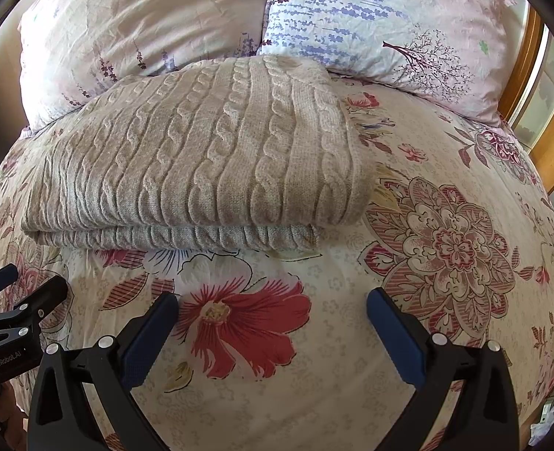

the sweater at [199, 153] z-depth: 0.099 m
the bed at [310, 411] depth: 0.074 m
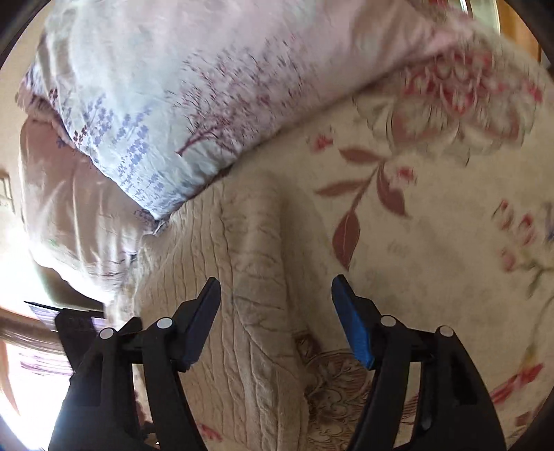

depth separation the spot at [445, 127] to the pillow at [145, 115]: 0.041 m
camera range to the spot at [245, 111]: 0.144 m
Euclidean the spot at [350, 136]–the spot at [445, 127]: 0.076 m
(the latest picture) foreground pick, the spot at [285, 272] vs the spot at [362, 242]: the spot at [362, 242]
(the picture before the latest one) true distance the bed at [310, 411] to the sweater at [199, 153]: 0.129 m
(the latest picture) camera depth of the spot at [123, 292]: 0.413 m
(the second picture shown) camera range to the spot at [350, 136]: 0.147 m
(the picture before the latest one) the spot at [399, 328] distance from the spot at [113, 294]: 0.148 m
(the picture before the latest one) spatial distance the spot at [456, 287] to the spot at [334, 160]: 0.112 m
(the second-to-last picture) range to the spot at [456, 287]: 0.107 m
